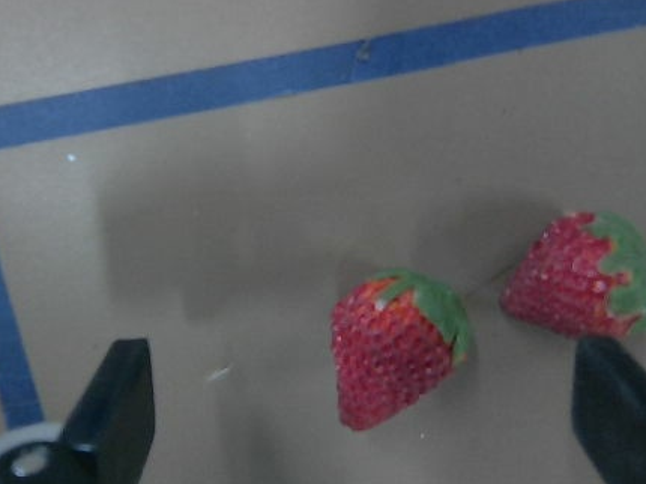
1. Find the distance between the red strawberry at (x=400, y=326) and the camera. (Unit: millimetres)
~168 mm
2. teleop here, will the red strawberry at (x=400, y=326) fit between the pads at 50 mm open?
yes
